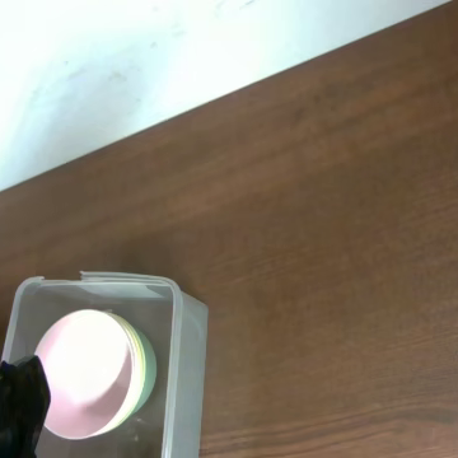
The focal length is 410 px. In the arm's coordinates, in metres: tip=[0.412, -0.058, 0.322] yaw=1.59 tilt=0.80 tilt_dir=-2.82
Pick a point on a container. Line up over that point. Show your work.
Container: at (154, 318)
Going straight down, the gripper lands at: (346, 372)
Offset right in the image ≈ -0.210 m
Offset up in the image ≈ 0.056 m
Image right, in the arm's axes = (cos(yaw), sin(yaw)) = (cos(1.59), sin(1.59)) = (-0.019, 1.000)
Image up, in the arm's axes = (-sin(yaw), cos(yaw)) = (-1.000, -0.019)
Move = offset right · image right + offset up · image up = -0.210 · (-0.019, 1.000) + 0.056 · (-1.000, -0.019) = (-0.052, -0.211) m
New position = tip + move = (0.412, -0.058) + (-0.052, -0.211) = (0.360, -0.269) m
Distance to move = √((-0.052)² + (-0.211)²) = 0.217 m
Lined up already (within 0.02 m)? 0.217 ≥ 0.02, so no
